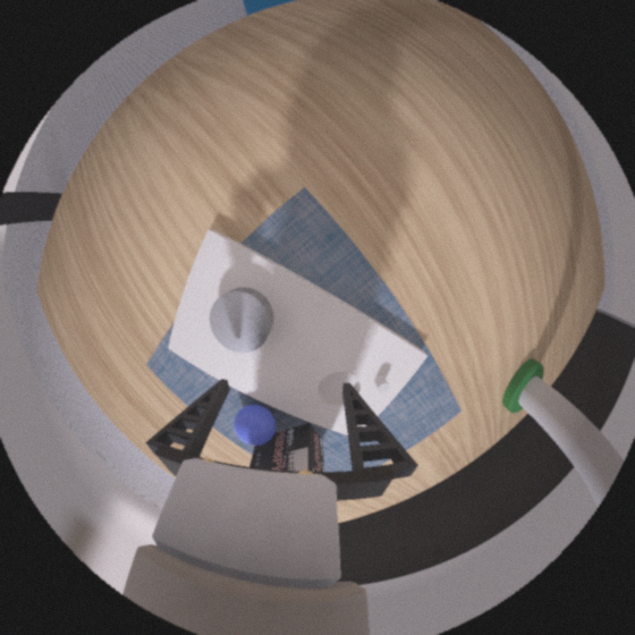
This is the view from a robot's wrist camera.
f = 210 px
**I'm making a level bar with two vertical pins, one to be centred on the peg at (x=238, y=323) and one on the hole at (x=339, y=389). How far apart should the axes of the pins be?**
10 cm.

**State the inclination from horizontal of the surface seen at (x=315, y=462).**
90°.

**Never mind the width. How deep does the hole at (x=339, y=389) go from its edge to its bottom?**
1 cm.

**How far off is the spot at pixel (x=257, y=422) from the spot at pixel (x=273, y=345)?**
7 cm.

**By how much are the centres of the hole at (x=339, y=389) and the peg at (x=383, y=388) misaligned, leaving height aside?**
4 cm.

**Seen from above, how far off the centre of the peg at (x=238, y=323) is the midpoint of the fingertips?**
5 cm.

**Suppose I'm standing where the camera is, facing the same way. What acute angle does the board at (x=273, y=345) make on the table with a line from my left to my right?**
31°.

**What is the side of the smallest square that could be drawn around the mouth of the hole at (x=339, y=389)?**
4 cm.

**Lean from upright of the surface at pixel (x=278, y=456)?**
0°.

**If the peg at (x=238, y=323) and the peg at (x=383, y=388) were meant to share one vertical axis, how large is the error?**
12 cm.

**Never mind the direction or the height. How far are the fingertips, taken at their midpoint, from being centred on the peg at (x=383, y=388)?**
8 cm.

